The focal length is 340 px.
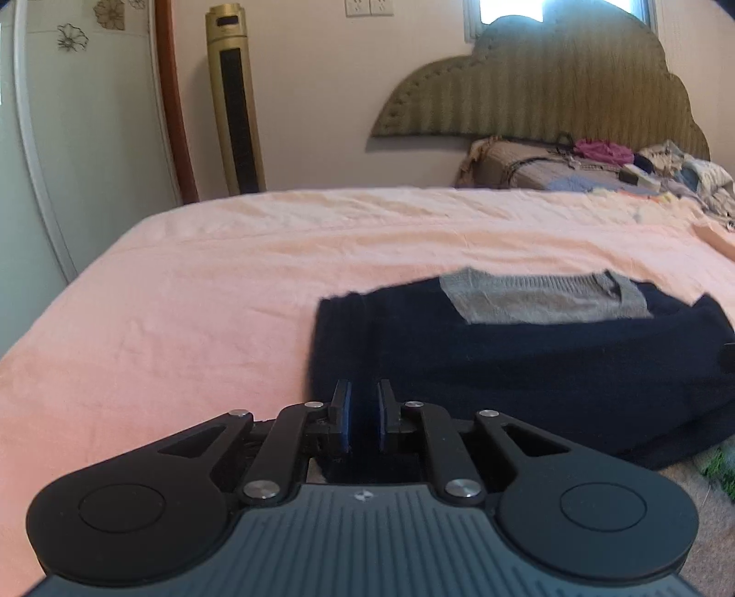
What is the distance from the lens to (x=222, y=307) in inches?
11.14

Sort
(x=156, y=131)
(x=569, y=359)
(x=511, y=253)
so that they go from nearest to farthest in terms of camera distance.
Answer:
(x=569, y=359) → (x=511, y=253) → (x=156, y=131)

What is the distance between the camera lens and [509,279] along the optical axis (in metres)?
0.295

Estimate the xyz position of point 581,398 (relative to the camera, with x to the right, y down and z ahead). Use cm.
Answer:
(13.3, 5.6, 17.5)

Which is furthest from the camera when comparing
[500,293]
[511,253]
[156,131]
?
[156,131]

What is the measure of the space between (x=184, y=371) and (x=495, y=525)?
229mm

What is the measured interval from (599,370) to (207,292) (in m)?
0.331

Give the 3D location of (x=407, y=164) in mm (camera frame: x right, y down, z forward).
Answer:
(174, -562, 1277)

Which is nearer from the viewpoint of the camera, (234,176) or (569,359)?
(569,359)

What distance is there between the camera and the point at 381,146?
4.046 ft

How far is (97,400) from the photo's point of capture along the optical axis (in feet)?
0.634

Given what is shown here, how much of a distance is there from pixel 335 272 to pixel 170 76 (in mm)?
1269

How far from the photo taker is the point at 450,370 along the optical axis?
0.634 feet

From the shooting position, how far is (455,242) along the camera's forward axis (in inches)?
14.29

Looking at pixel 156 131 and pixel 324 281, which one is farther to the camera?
pixel 156 131

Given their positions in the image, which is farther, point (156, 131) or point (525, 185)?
point (156, 131)

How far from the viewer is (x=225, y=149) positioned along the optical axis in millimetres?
975

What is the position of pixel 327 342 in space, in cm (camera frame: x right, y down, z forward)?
(-2.5, 2.5, 23.8)

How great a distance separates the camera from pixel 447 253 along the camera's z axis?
346mm

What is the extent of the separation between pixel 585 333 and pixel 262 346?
0.242m

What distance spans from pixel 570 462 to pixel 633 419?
6.14 inches

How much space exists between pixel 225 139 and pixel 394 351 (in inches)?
40.85

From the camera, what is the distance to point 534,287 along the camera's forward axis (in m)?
0.281
